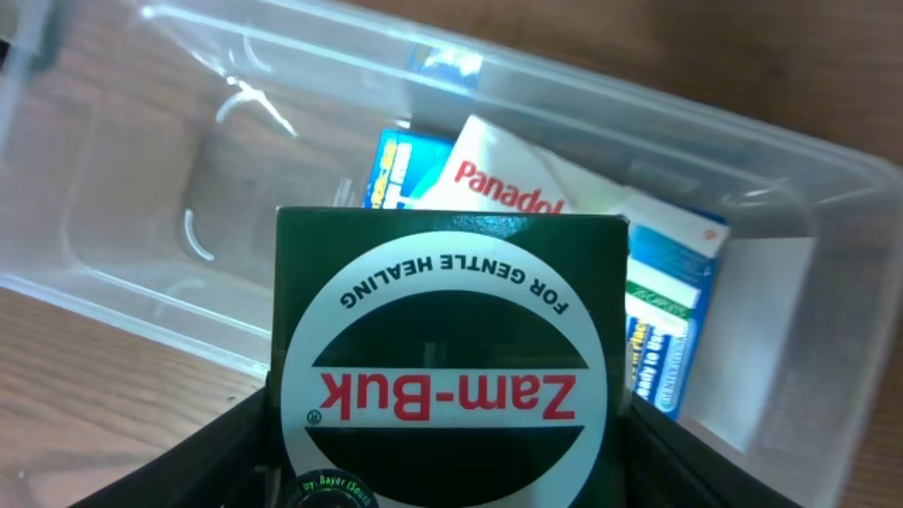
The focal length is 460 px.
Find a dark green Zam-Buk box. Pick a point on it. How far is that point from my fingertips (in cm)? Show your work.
Where the fingertips would meet: pixel (446, 420), depth ~ 9.5 cm
Dark green Zam-Buk box: pixel (446, 402), depth ~ 7.8 cm
Ahead = object depth - fingertip depth = 7.8 - 9.5 = -1.7 cm
Right of the fingertips ~ 0.0 cm
Down from the fingertips ~ -0.9 cm
Distance = sqrt(ahead**2 + right**2 + down**2) = sqrt((-1.7)**2 + 0.0**2 + (-0.9)**2) = 1.9 cm
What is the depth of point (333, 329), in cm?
7.9
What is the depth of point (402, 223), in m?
0.08
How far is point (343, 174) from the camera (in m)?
0.26
